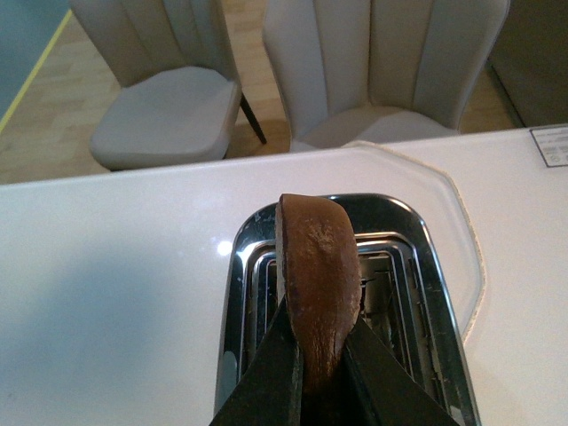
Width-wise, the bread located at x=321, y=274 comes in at 1.9 centimetres.
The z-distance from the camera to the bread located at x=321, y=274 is 8.2 centimetres.
